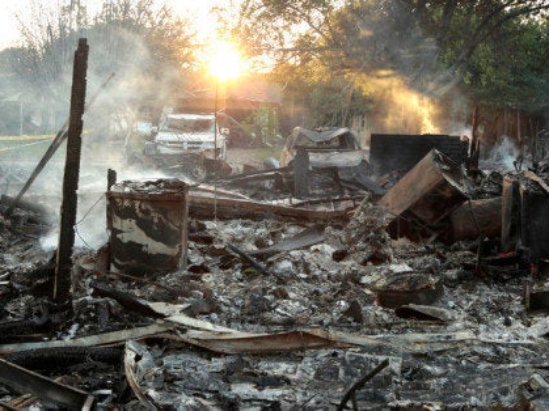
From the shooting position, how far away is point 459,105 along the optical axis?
34024 mm

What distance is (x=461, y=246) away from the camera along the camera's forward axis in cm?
965

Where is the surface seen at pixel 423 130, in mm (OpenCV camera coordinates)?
(6363, -3214, 28686)

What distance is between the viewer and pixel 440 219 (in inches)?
390

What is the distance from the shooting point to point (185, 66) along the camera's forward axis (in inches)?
1522

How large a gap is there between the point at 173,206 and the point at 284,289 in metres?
1.65

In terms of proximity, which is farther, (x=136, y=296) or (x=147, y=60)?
(x=147, y=60)

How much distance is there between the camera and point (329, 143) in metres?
17.3

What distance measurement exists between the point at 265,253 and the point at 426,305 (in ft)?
9.44

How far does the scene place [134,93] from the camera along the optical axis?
1294 inches

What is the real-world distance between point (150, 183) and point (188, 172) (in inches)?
448

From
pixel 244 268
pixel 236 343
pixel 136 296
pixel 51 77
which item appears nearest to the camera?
pixel 236 343

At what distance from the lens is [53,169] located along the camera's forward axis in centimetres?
1805

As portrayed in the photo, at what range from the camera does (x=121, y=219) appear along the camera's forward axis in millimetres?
8095

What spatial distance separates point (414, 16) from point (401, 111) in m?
9.56

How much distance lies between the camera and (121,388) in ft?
16.2

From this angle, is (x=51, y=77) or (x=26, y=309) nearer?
(x=26, y=309)

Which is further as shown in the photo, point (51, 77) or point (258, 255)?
point (51, 77)

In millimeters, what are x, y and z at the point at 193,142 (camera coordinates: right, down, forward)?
(-2422, -1904, 20658)

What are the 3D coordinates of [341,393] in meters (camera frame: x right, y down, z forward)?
(0.47, 1.32, 4.78)

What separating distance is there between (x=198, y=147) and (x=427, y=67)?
7.18m

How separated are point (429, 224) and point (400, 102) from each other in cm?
1630

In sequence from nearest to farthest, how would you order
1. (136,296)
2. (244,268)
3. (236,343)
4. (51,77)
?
(236,343)
(136,296)
(244,268)
(51,77)
